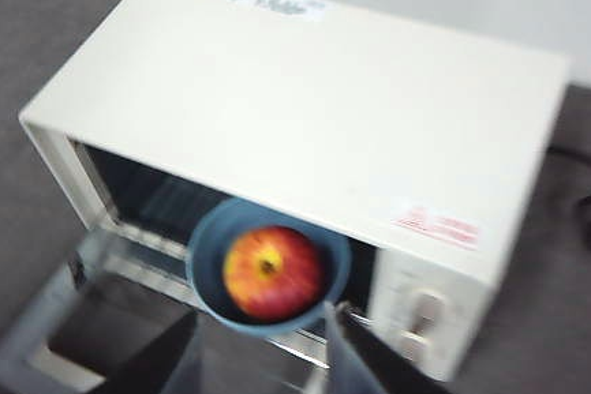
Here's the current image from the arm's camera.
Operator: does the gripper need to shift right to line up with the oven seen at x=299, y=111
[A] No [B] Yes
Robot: B
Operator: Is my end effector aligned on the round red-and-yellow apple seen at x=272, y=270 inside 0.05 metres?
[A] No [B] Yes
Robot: A
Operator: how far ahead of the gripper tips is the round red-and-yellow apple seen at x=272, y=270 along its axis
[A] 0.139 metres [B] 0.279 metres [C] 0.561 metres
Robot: B
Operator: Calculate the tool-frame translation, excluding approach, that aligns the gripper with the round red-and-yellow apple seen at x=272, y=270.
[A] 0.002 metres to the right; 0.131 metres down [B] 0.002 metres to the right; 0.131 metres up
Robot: A
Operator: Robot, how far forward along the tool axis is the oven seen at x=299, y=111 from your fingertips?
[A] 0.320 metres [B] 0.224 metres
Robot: A
